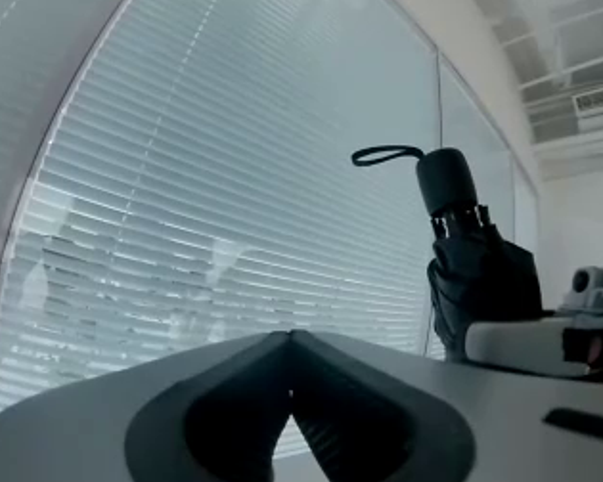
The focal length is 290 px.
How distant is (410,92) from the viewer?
3.112 feet

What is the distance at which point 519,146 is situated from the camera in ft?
7.034

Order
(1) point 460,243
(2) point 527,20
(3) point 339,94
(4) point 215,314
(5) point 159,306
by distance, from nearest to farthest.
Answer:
(1) point 460,243
(5) point 159,306
(4) point 215,314
(3) point 339,94
(2) point 527,20

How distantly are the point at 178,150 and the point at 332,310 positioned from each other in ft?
1.597

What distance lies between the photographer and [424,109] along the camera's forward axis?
3.298ft

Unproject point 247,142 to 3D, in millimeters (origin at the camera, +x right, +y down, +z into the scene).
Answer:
(-108, -197, 550)

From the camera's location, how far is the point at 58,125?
33.8cm

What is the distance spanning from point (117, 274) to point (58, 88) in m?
0.313

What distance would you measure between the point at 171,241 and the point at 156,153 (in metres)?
0.153

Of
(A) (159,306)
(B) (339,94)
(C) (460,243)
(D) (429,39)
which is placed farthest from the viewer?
(D) (429,39)

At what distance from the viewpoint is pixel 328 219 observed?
2.233 ft

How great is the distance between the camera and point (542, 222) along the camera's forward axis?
278.7 centimetres

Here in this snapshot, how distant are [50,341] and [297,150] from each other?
1.925 ft

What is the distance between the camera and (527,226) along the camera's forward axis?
2137mm

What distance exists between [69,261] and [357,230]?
2.038 feet

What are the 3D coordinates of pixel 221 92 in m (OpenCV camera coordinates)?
(-0.159, -0.291, 0.509)

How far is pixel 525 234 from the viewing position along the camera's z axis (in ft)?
6.805

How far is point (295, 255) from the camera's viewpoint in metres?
0.621

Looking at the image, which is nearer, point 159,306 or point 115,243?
point 115,243

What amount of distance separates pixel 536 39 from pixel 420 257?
2848 millimetres

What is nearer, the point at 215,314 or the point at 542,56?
the point at 215,314

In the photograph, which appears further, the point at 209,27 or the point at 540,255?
the point at 540,255

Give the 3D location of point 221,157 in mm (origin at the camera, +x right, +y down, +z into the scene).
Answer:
(-152, -155, 515)
